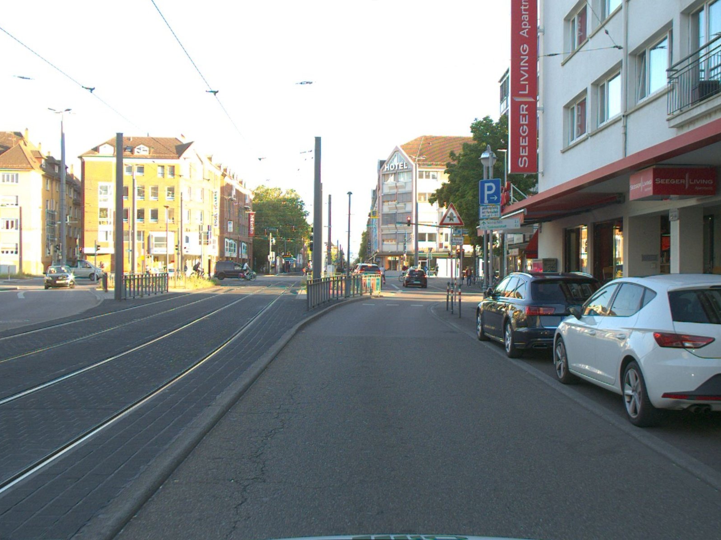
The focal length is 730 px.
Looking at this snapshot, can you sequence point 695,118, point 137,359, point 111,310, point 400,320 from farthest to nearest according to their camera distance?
point 111,310
point 400,320
point 695,118
point 137,359

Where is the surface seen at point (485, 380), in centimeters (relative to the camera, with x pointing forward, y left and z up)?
(1019, -175, -148)

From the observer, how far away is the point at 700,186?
13.7m

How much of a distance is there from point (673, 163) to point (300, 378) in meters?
8.36

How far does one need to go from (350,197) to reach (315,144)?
3.91 meters

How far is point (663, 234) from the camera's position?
1857 centimetres

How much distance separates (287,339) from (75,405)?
280 inches

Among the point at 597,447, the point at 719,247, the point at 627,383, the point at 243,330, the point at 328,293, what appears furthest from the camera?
the point at 328,293

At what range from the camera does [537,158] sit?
27.2 meters

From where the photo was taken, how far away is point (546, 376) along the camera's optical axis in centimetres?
1040

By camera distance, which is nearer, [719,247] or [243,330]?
[243,330]

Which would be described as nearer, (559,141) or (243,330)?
(243,330)

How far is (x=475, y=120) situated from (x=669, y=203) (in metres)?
34.1

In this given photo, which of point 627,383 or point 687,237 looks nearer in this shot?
point 627,383

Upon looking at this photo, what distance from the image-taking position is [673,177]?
539 inches

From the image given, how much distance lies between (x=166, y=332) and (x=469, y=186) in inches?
1411

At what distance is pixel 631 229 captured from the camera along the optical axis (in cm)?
1855

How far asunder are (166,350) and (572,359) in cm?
696

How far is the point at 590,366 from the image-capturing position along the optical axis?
8633 mm

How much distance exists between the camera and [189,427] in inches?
260

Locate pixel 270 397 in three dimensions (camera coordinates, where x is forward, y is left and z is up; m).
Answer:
(8.69, 1.07, -1.45)

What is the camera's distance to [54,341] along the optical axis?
1411cm

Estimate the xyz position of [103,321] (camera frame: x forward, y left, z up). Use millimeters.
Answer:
(19262, 6761, -1283)
